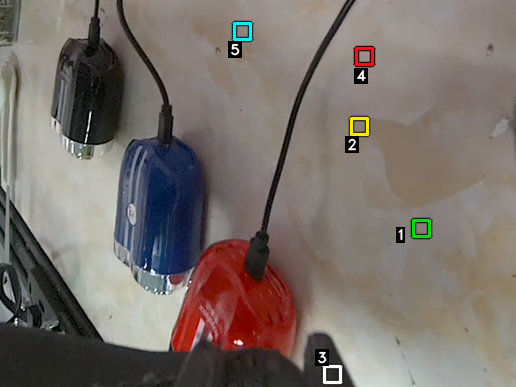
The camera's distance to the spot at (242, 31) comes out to 23.7 centimetres.
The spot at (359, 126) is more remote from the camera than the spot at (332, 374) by 10.5 centimetres.
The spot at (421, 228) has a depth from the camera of 18.2 centimetres.
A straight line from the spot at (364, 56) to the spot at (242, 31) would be 7.3 centimetres long.
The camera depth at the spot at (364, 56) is 18.5 centimetres.
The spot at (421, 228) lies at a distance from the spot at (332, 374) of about 10.3 centimetres.
